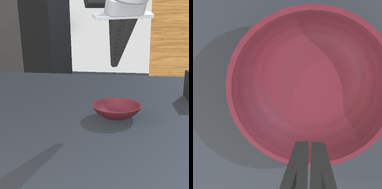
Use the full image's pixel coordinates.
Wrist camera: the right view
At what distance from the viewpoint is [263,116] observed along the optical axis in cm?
21.4

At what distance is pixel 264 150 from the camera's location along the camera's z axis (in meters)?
0.21

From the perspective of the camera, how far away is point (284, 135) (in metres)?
0.22

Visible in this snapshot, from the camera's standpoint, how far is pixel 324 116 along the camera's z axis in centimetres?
22.0

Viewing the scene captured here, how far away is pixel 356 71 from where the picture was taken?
20.7 cm

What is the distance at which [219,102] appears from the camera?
8.83 inches

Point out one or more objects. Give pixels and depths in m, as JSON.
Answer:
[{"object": "bowl", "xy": [312, 82], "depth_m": 0.212}]
